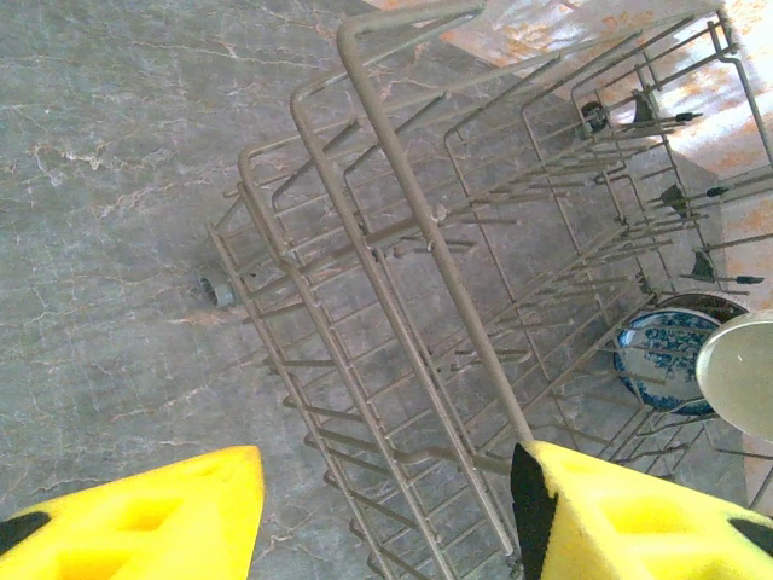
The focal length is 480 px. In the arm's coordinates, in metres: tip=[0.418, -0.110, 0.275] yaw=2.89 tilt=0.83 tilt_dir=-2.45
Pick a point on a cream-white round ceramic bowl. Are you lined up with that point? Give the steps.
Cream-white round ceramic bowl: at (733, 367)
Spot straight below the gripper: (178, 409)
Offset right in the picture ~ 0.407 m
Offset up in the picture ~ 0.024 m
Picture right, in the arm's axes = (cos(yaw), sin(yaw)) = (cos(2.89), sin(2.89)) = (-0.969, 0.249)
Picture up, in the arm's axes = (-sin(yaw), cos(yaw)) = (-0.249, -0.969)
Move = offset right * picture right + offset up * picture up = 0.407 * (-0.969, 0.249) + 0.024 * (-0.249, -0.969) = (-0.400, 0.078) m
Goal = tip + move = (0.418, -0.110) + (-0.400, 0.078) = (0.018, -0.032) m
Length of the move = sqrt((-0.400)**2 + 0.078**2) = 0.408 m
Lined up (within 0.02 m)? 0.408 >= 0.02, so no
